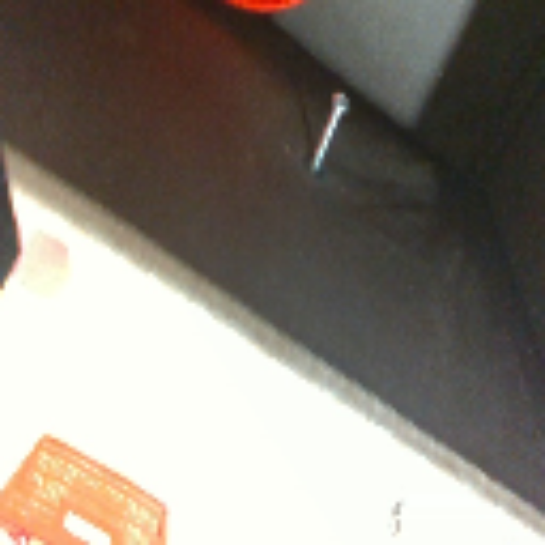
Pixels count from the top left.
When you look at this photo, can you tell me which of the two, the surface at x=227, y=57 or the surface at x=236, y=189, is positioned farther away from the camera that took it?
The surface at x=227, y=57.

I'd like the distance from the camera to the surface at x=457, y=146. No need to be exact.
It's 308mm away.

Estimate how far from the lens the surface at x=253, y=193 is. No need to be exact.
It's 188mm away.

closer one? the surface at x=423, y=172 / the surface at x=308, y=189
Looks like the surface at x=308, y=189.

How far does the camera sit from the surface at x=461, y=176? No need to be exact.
The depth is 309mm.

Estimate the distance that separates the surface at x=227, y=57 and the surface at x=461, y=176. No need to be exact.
My estimate is 152mm.

